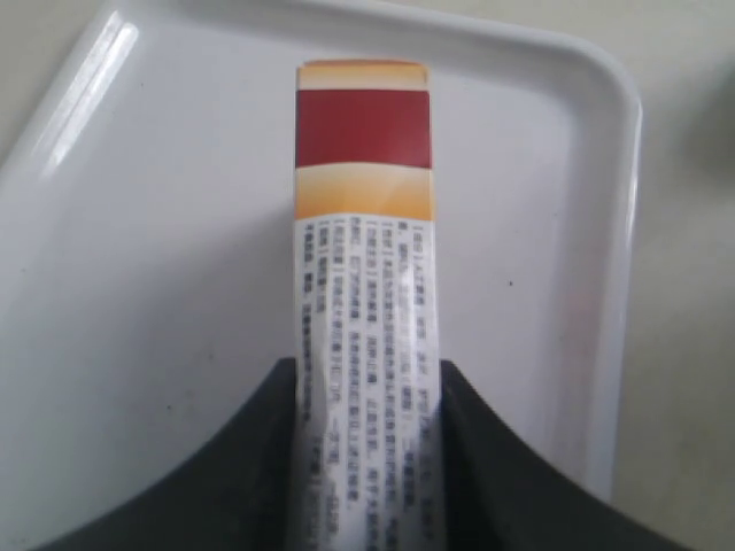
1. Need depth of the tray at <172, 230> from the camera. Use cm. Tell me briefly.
Roughly 18.4 centimetres from the viewpoint.
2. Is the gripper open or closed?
The gripper is closed around an object.
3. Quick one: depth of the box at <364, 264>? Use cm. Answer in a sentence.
It's roughly 9.8 centimetres from the lens.
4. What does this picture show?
A narrow, upright object with a red and orange top and rows of dark printed characters on white is held between dark gripper fingers above a white tray.
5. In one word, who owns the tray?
Unknown
